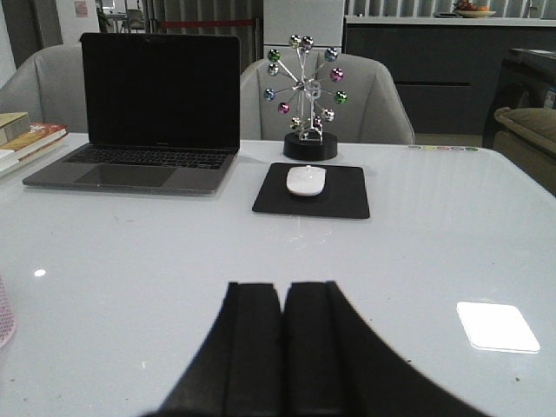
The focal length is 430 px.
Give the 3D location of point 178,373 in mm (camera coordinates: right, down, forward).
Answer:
(-75, 135, 333)

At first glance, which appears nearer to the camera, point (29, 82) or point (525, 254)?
point (525, 254)

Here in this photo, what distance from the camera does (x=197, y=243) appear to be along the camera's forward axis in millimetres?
512

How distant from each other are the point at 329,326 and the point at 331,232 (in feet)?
1.457

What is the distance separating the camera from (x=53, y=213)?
23.00 inches

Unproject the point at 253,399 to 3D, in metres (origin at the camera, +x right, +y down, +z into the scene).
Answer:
(-0.004, 0.035, 0.075)

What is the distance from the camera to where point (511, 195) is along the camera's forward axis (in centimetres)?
64.9

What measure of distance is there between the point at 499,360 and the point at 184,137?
64.5 cm

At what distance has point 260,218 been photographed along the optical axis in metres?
0.572

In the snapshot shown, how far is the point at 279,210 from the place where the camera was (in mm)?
591

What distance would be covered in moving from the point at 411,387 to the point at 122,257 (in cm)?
45.2

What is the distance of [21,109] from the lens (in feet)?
3.724

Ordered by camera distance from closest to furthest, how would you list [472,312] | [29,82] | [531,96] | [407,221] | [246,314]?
[246,314] → [472,312] → [407,221] → [29,82] → [531,96]

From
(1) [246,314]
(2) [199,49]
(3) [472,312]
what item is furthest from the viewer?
(2) [199,49]

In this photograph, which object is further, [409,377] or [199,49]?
[199,49]

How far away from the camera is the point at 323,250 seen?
1.637ft

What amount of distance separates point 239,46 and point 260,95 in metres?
0.267

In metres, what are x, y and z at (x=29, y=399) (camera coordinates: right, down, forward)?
(-0.177, 0.145, 0.311)

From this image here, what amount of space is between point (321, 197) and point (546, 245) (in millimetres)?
285

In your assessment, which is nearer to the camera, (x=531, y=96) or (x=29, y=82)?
(x=29, y=82)

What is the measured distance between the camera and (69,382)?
325 millimetres

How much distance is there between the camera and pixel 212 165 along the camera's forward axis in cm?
73.4

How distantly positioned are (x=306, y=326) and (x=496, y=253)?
470 millimetres
